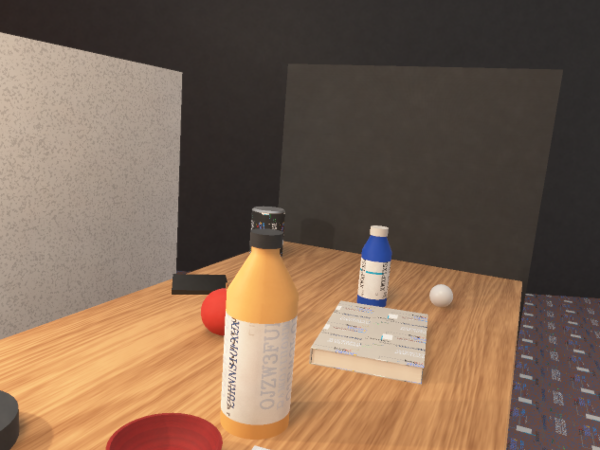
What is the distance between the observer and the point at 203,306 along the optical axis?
0.70 metres

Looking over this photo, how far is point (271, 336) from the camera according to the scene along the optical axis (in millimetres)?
463

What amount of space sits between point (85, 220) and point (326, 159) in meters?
0.58

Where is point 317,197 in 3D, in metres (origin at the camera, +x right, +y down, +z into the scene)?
(0.043, -0.068, 1.304)

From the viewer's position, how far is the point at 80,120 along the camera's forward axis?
44.97 inches

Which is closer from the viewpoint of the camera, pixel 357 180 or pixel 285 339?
pixel 285 339

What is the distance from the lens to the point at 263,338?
461 millimetres

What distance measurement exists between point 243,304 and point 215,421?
0.13 m

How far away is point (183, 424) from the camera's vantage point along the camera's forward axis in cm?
46.1

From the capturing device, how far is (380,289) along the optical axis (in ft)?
2.87

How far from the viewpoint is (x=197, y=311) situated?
2.622ft

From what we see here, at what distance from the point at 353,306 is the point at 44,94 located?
753mm

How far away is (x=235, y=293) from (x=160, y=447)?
14.8cm

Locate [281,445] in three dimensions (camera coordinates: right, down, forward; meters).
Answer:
(-0.017, 0.202, 0.472)

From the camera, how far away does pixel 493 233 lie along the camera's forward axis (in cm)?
114.4

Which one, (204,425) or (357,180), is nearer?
(204,425)
